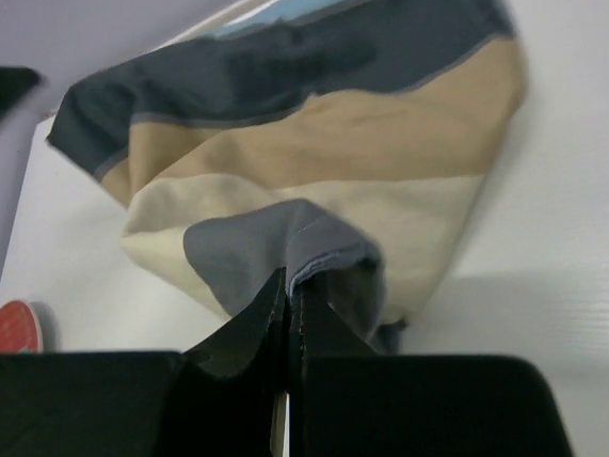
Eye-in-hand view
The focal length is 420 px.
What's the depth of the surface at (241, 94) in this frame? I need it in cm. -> Approx. 37.5 cm
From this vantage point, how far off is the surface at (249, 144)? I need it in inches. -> Approx. 13.6 in
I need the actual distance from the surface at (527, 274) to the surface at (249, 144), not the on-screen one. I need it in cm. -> Approx. 22.8 cm
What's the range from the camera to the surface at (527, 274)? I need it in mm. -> Approx. 274 mm
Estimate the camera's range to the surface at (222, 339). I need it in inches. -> Approx. 3.4 in
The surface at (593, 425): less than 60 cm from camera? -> Yes
